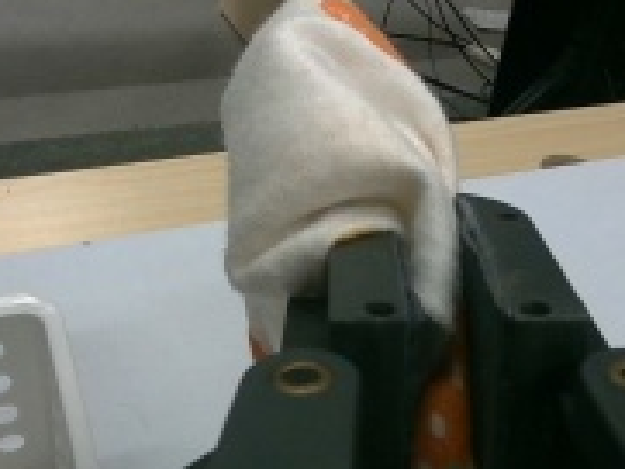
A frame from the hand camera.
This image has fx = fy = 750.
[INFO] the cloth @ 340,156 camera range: 0.096 meters.
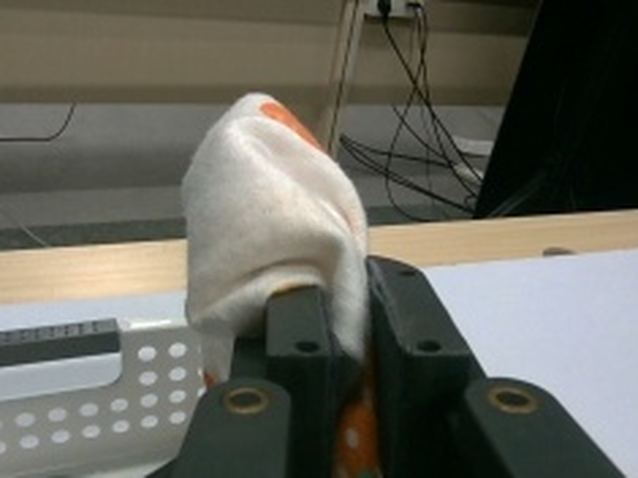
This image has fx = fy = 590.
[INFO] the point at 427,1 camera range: 1.694 meters.
